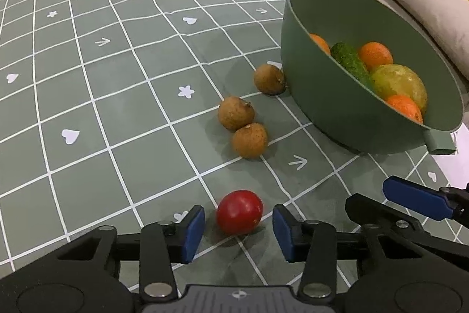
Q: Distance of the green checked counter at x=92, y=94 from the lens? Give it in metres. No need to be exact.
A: 0.20
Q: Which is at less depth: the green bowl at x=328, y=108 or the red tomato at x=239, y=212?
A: red tomato
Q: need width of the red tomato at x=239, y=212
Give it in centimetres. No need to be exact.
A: 3
